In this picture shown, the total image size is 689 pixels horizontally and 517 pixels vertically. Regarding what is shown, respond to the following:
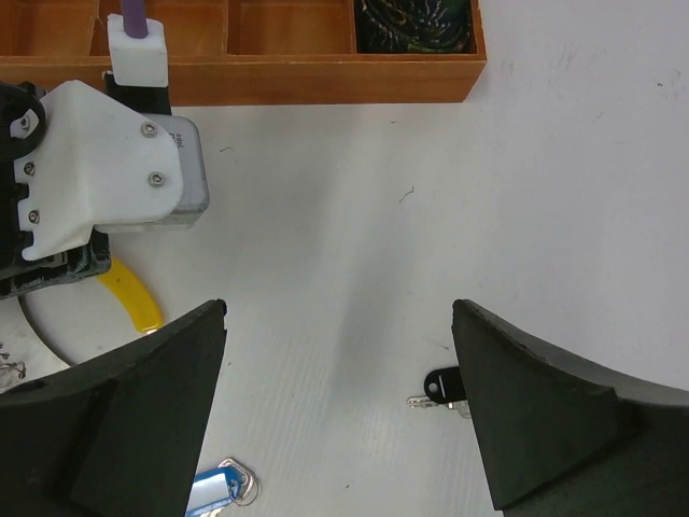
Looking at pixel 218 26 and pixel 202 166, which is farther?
pixel 218 26

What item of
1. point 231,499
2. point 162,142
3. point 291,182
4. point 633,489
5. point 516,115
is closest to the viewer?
point 633,489

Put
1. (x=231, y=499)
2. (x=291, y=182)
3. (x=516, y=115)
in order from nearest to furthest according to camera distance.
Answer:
1. (x=231, y=499)
2. (x=291, y=182)
3. (x=516, y=115)

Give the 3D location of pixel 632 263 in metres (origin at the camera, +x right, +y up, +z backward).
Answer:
(0.212, -0.003, -0.306)

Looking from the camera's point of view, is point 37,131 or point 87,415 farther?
point 37,131

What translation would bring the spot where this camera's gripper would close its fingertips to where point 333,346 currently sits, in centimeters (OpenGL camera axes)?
(-0.6, -4.1, -13.1)

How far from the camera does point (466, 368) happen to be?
13.4 cm

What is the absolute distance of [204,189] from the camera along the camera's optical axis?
16.7cm

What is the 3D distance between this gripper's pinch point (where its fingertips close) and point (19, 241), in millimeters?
128

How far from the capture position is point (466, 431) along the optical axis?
0.274 meters

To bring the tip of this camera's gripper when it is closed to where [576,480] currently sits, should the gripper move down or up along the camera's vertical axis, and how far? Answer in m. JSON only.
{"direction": "down", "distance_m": 0.021}

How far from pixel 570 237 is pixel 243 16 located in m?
0.298

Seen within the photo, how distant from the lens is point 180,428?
4.19 inches

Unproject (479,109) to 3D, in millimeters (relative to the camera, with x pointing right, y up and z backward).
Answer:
(105, 117, -325)

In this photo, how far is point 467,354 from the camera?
132mm

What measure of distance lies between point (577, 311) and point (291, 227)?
8.30 inches

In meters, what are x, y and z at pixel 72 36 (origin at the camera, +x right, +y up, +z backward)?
(-0.205, 0.168, -0.313)

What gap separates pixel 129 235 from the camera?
287mm

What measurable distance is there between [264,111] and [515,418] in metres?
0.281

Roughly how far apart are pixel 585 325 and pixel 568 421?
0.256 m

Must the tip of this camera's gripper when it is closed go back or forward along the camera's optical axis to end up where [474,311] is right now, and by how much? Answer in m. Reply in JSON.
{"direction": "back", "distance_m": 0.021}

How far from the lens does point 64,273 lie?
7.09 inches

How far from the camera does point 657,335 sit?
0.969 ft

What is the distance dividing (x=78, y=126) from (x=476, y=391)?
0.514 ft

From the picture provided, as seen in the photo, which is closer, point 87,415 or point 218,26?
point 87,415

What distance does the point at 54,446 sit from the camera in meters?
0.060

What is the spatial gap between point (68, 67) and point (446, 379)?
31.3 cm
